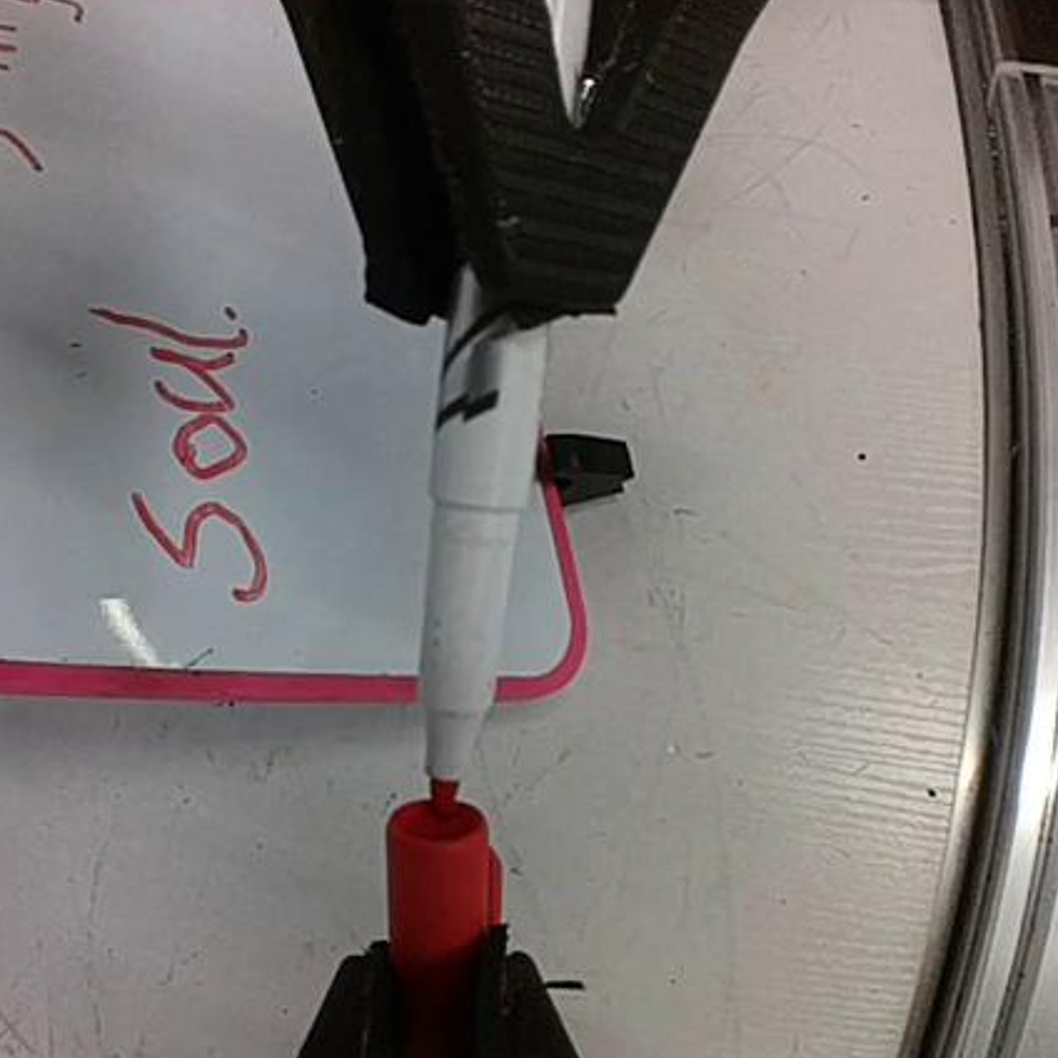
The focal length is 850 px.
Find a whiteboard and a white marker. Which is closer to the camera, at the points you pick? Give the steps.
Whiteboard: at (48, 410), depth ≈ 17.7 cm
White marker: at (492, 385), depth ≈ 7.5 cm
Comparison: 7.5 < 17.7
Closer: white marker
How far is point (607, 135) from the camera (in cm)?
6.6
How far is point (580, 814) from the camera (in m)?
0.259
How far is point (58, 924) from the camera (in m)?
0.307
